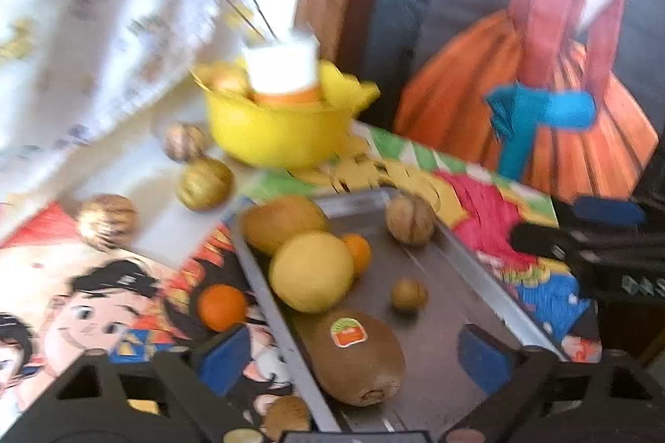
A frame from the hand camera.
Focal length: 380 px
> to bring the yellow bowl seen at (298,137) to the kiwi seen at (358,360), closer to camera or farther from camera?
closer
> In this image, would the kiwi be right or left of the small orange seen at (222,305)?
right
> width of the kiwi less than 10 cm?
yes
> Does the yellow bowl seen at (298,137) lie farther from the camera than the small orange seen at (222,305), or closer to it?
farther
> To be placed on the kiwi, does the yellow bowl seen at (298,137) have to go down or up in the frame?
down
